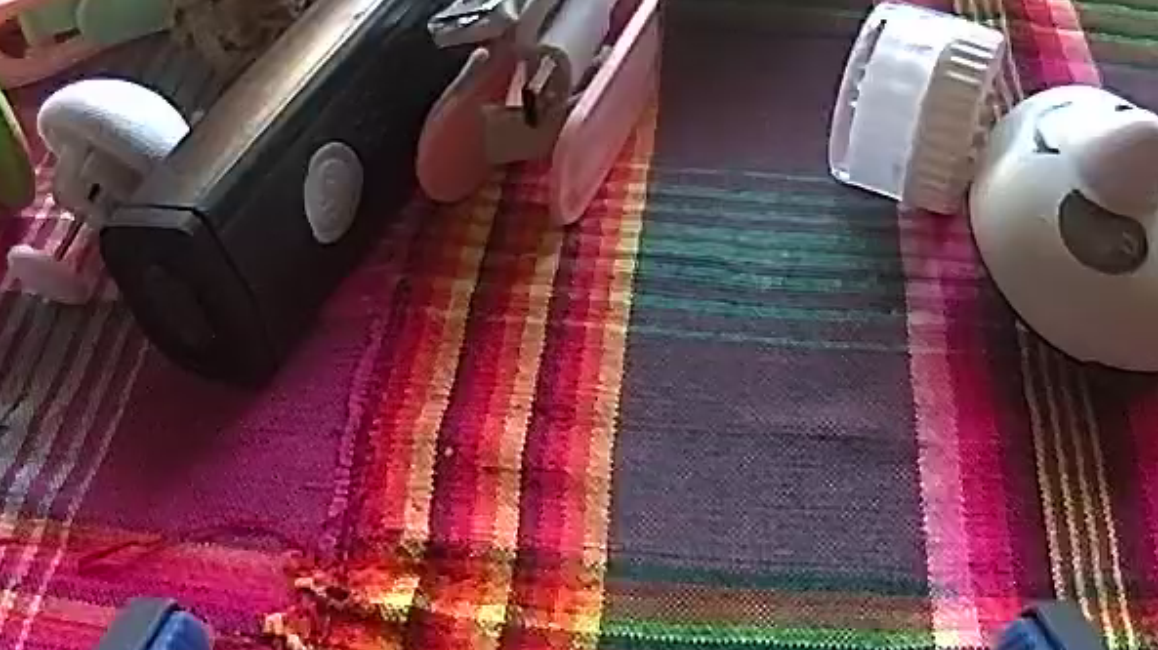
Left/right direction to push the white egg-shaped gadget to the white ribbed cap at (910, 98): left.
The vertical direction in the picture that takes the white ribbed cap at (910, 98) to the white egg-shaped gadget is down.
